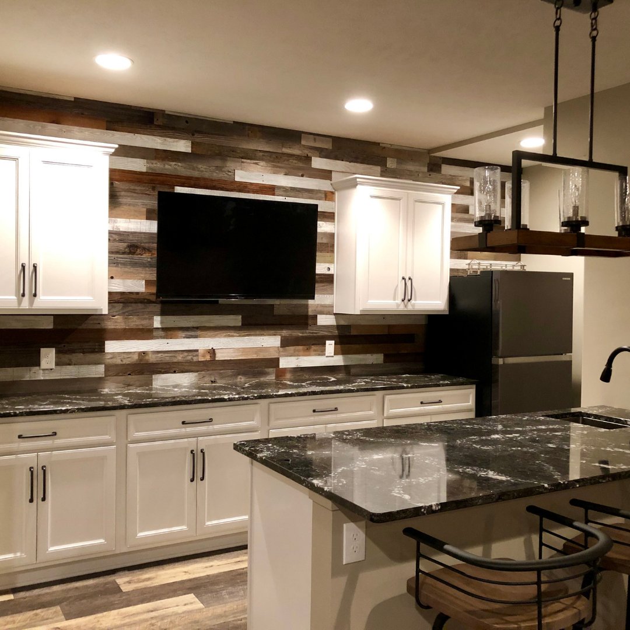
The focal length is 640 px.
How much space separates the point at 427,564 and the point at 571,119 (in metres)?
2.94

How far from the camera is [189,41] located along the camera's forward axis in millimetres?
2977

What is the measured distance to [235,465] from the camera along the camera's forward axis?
3.71 meters

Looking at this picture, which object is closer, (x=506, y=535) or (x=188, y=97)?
(x=506, y=535)

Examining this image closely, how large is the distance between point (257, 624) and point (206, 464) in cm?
140

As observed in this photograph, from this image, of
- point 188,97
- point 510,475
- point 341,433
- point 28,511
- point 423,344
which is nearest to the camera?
point 510,475

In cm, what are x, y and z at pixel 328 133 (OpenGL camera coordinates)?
(10, 131, -460)

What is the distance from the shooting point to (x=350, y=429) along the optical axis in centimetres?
416

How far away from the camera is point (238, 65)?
3.28 metres

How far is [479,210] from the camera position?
2.23m

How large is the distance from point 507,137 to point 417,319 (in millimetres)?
1522

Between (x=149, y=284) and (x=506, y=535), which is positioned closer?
(x=506, y=535)

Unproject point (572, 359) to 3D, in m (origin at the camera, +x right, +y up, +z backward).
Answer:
(2.05, -0.35, -5.08)

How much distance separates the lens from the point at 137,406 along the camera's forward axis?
11.2ft

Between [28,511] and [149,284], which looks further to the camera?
[149,284]

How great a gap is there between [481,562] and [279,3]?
7.20ft

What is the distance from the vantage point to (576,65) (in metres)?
3.25

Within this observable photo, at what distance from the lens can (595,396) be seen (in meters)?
3.85

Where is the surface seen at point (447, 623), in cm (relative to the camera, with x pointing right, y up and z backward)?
(44, -103, -213)

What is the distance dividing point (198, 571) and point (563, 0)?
3.21 m

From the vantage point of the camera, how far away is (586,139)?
380cm

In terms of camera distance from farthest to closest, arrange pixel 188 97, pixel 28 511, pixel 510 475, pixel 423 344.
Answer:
1. pixel 423 344
2. pixel 188 97
3. pixel 28 511
4. pixel 510 475

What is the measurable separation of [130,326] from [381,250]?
1771 millimetres
